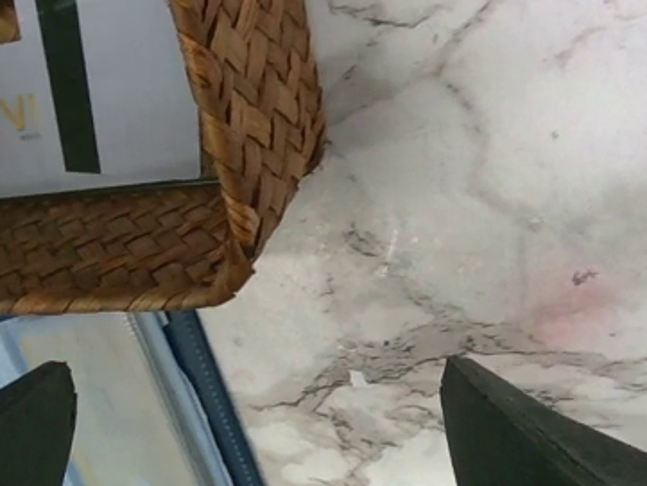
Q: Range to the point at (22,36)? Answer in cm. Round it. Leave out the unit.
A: 23
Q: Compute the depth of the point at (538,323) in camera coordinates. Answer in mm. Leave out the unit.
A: 226
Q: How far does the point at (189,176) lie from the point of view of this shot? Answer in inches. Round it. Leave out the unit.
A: 9
